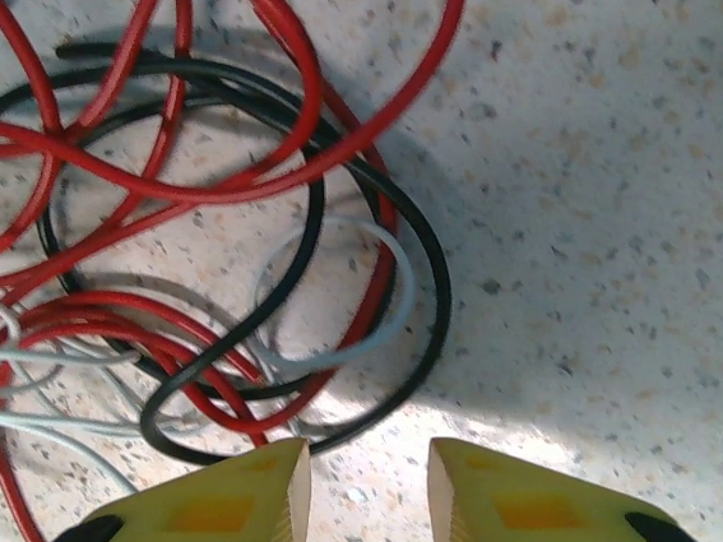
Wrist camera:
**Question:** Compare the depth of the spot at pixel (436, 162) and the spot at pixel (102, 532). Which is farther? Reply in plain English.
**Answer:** Looks like the spot at pixel (436, 162).

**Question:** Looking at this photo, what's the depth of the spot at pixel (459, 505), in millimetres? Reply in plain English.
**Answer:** That's 67 millimeters.

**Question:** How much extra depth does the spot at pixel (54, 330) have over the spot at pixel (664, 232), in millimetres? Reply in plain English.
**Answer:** Close to 21 millimeters.

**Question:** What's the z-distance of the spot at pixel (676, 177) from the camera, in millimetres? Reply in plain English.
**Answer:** I'd say 98 millimeters.

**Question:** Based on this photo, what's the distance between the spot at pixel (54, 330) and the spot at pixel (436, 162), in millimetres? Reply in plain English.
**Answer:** Best guess: 100 millimeters.

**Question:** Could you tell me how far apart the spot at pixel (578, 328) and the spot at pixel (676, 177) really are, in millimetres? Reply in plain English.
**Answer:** Close to 36 millimeters.

